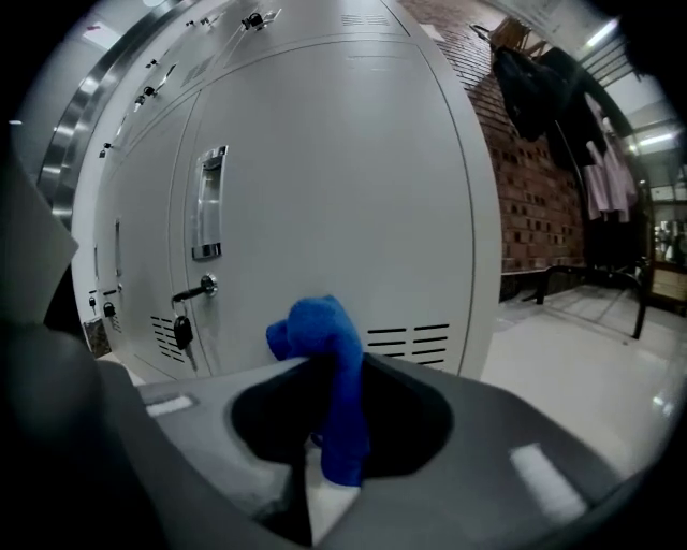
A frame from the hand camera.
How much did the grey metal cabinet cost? The photo can't tell me that.
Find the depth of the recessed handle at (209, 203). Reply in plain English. 11.5 centimeters or so.
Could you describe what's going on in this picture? A gripper is holding something blue and soft-looking in front of a bank of pale grey metal cabinets with locks. To the right, dark and pale pink garments hang near a brick wall, above a shiny light floor. The view is rounded, with dark corners.
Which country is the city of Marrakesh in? Morocco
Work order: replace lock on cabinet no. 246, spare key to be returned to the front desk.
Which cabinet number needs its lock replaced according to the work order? The work order says cabinet no. 246.
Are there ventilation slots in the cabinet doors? Yes, the doors have groups of horizontal slots.
